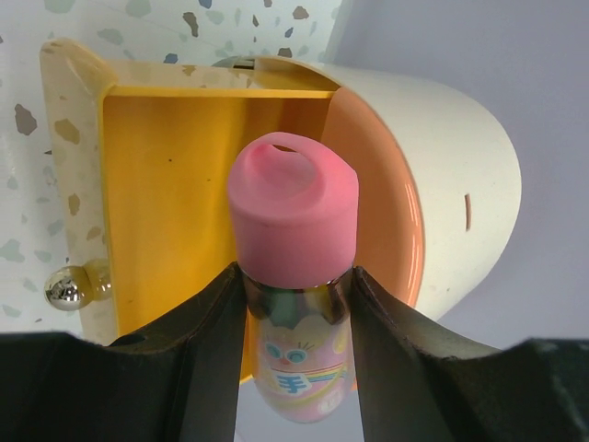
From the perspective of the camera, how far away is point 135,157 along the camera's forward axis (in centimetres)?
20.2

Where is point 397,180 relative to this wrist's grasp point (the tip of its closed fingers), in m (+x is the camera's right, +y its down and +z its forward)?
(0.048, -0.040, 0.026)

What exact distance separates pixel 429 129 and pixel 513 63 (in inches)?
6.86

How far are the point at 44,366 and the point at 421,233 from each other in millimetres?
164

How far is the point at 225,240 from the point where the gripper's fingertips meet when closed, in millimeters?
161

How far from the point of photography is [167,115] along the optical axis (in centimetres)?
20.5

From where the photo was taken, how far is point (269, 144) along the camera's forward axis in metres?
0.11

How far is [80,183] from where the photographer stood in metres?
0.16

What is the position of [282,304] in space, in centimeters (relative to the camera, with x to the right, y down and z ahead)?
(-0.6, 2.5, 11.8)

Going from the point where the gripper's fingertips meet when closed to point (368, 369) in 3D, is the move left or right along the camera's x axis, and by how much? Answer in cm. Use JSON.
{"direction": "right", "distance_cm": 2.1}

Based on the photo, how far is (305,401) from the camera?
0.468 ft

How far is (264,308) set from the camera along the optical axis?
12.3 centimetres

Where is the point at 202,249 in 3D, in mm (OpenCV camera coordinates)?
(-77, 17, 283)

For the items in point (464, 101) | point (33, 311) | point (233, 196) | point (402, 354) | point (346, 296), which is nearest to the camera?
point (402, 354)

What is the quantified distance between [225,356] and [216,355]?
0.039ft

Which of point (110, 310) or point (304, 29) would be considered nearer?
point (110, 310)

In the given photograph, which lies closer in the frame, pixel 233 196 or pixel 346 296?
pixel 233 196

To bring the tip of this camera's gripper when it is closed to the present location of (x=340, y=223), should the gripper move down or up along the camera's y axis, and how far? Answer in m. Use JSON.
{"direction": "up", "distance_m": 0.019}

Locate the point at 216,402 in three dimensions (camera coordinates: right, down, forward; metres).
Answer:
(-0.021, 0.044, 0.090)

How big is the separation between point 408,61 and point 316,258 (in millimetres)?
337

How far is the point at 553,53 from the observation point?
0.29 meters

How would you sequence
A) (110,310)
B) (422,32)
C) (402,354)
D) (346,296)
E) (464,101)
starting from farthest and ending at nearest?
(422,32) > (464,101) > (110,310) > (346,296) > (402,354)

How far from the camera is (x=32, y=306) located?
1.034 ft

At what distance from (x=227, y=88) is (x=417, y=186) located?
97 mm

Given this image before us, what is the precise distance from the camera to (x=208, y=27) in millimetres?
300

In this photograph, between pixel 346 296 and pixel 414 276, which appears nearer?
pixel 346 296

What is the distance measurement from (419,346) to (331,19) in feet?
1.31
